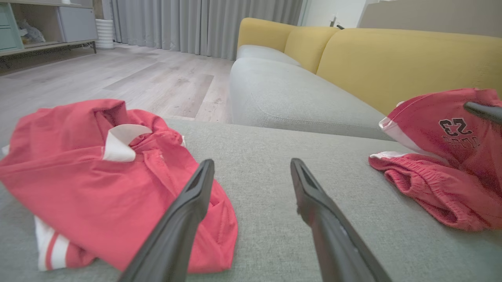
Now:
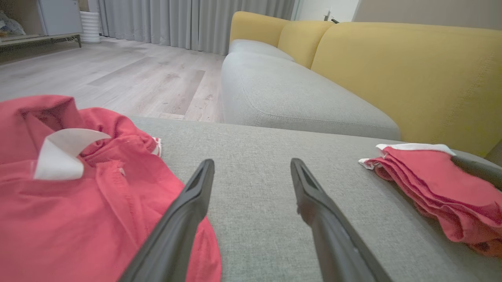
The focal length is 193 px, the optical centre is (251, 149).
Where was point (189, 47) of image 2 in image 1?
[198, 53]
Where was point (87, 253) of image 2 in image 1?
[143, 212]
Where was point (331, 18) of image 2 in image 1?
[336, 24]
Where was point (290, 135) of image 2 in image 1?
[293, 135]
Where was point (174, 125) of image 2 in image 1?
[193, 125]
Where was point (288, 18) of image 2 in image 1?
[295, 23]
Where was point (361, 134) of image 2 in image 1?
[362, 135]
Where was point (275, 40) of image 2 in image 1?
[282, 45]
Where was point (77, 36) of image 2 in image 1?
[93, 42]
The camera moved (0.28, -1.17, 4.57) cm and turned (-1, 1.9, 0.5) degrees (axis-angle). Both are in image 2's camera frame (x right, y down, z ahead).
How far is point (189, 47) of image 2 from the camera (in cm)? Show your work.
Match in image 1: (198, 53)
Lens distortion: small
Without the rotation = (198, 53) rotated by (1, -1.9, -0.5) degrees = (190, 48)
Shift in x = 190 - 189 = 1 px, too small to triangulate
Depth ~ 315.6 cm
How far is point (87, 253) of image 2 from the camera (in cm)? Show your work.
Match in image 1: (143, 212)
Lens distortion: too large to triangulate
Depth ~ 10.6 cm
